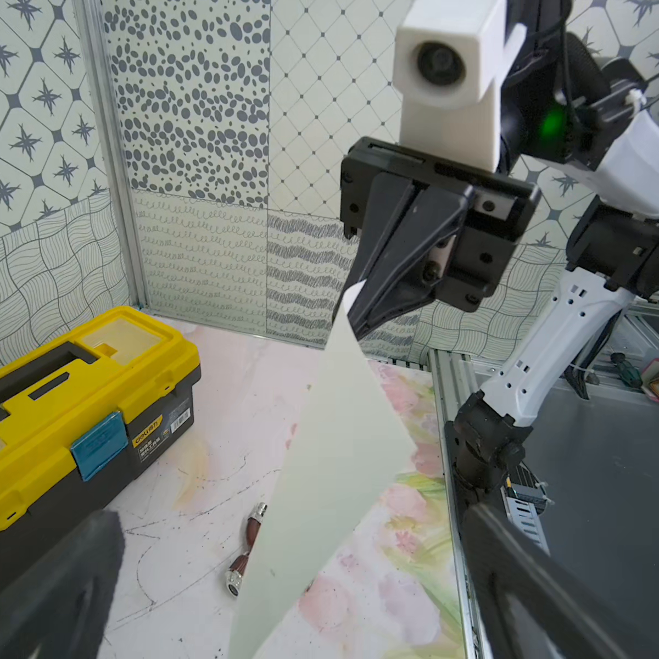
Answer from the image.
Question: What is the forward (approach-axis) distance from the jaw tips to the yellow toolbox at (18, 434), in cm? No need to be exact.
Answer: 24

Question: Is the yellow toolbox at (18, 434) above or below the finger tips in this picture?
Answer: above

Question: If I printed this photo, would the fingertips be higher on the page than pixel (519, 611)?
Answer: yes

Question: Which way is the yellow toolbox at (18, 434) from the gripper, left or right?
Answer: left

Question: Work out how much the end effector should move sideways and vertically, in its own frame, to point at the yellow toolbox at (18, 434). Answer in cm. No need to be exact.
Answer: left: 29 and down: 19

